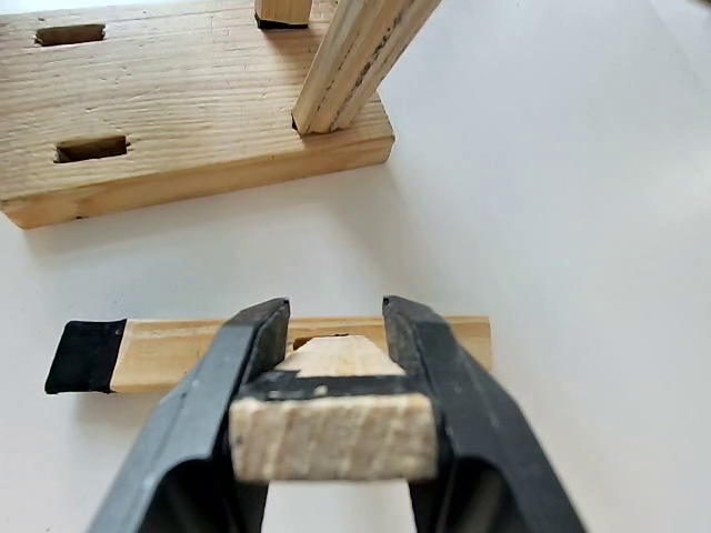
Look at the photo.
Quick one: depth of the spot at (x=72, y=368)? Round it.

Roughly 16 centimeters

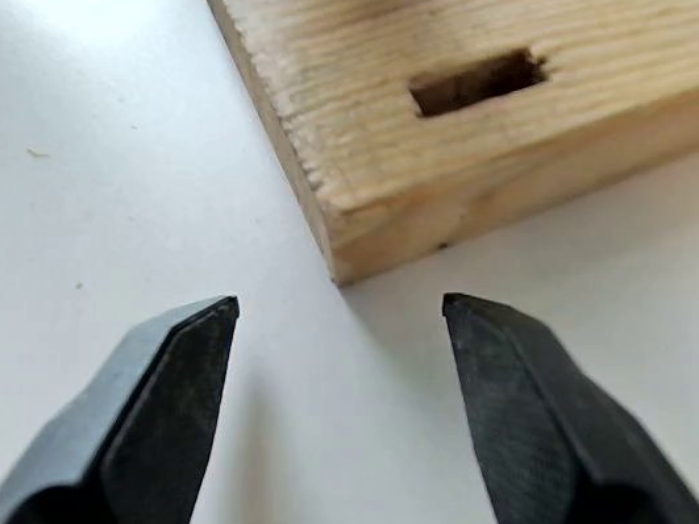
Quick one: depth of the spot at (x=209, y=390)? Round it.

Roughly 8 centimeters

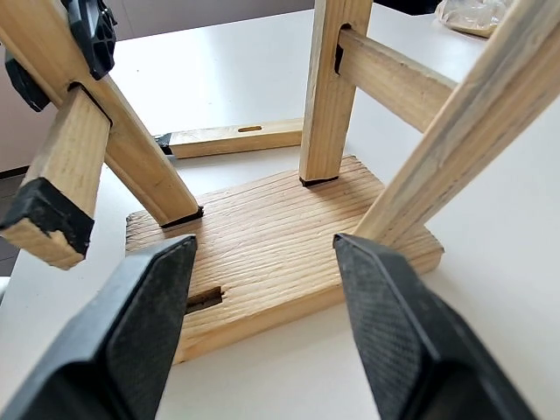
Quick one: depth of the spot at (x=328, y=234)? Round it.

Roughly 20 centimeters

